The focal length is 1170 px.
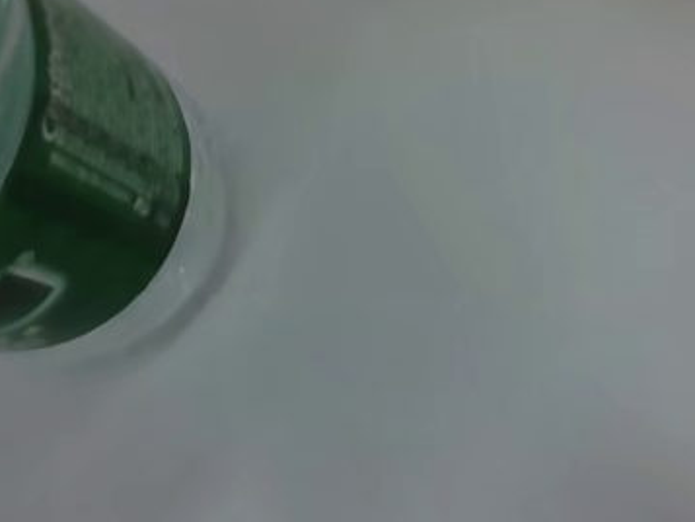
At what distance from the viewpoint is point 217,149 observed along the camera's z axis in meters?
0.225

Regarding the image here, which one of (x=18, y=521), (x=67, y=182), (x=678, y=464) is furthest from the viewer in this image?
(x=18, y=521)

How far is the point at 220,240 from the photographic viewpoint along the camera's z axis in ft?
0.721

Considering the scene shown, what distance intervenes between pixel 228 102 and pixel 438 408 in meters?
0.072

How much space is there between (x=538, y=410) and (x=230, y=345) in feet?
0.192

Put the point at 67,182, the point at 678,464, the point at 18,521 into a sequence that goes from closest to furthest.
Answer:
the point at 67,182, the point at 678,464, the point at 18,521

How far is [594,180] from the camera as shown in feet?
0.695

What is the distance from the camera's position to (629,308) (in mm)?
207

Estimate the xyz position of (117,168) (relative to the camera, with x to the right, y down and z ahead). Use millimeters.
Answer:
(-33, -13, 173)

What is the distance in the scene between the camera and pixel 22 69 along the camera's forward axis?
0.481 feet

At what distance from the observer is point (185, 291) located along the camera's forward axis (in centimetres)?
21.3

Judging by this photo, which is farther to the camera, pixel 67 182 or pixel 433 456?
pixel 433 456

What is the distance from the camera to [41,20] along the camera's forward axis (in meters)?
0.153

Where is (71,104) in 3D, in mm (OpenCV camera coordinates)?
(-36, -21, 158)

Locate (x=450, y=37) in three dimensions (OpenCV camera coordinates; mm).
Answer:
(20, -42, 223)

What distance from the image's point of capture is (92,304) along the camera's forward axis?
0.614ft

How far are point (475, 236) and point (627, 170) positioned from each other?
0.098 feet

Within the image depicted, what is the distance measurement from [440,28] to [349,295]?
0.177 ft

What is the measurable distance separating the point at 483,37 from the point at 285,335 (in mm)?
67

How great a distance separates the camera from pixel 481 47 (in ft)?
0.726

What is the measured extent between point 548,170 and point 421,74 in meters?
0.031

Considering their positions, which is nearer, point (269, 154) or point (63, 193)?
point (63, 193)

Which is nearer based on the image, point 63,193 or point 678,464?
point 63,193
